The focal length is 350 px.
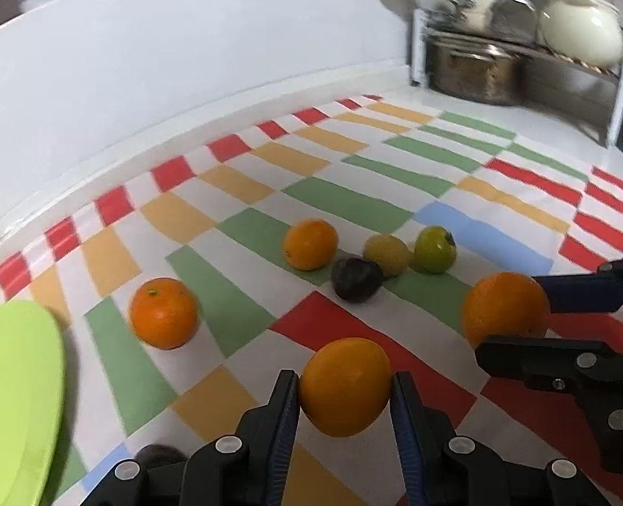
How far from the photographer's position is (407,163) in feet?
1.094

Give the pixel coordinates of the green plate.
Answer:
(11, 361)

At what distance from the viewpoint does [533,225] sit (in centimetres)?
24.1

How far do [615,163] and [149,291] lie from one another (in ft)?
1.918

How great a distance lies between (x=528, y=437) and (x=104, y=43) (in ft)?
1.497

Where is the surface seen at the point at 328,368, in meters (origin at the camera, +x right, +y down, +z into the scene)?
(0.005, 0.038, 0.108)

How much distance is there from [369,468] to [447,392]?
2.07 inches

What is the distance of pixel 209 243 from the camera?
0.256 m

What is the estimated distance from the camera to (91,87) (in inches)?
10.73

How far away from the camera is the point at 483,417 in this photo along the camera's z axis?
0.131 metres

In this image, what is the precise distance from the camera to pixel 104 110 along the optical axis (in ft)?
0.969

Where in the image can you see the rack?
(619, 103)

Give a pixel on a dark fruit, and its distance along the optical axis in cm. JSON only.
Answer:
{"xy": [157, 456], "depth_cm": 11.3}

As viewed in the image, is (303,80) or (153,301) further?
(303,80)

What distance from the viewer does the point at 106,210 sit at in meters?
0.313

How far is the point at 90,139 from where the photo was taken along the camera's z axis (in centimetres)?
29.7

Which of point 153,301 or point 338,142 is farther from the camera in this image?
point 338,142

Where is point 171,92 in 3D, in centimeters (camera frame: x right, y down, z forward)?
(-16.2, -18.7, 34.3)

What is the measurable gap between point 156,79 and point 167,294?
27.9 centimetres

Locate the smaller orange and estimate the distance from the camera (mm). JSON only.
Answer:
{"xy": [345, 386], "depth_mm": 103}

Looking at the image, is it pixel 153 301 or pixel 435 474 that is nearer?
pixel 435 474
